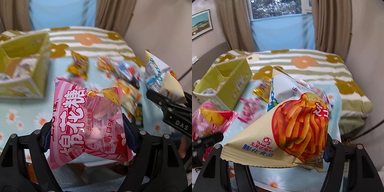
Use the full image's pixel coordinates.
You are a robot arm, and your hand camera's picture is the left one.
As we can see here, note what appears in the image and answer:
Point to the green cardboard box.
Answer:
(16, 65)

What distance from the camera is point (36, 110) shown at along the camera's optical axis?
0.246 m

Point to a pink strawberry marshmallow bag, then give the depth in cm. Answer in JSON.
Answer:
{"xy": [89, 122], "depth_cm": 8.1}

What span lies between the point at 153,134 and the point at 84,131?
31.0 cm

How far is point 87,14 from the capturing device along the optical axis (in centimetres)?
100.0

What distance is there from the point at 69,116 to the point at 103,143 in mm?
41

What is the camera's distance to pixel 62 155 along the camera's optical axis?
0.067 meters

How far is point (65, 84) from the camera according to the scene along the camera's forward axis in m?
0.105

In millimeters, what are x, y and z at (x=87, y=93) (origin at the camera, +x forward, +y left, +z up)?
(98, 10, 3)

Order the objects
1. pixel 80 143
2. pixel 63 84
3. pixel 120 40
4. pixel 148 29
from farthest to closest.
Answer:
pixel 120 40 > pixel 148 29 > pixel 63 84 > pixel 80 143

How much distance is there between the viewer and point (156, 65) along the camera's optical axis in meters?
0.134

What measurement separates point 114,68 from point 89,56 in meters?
0.442

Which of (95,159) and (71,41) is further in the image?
(71,41)

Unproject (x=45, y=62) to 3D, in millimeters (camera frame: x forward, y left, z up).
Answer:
(264, 172, 114)

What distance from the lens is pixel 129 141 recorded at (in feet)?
0.257

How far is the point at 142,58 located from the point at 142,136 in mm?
1097

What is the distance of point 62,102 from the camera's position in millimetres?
90

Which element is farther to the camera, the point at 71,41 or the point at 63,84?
the point at 71,41

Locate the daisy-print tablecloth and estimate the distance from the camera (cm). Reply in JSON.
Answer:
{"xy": [16, 118], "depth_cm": 21.4}

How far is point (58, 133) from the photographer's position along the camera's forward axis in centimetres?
7.3
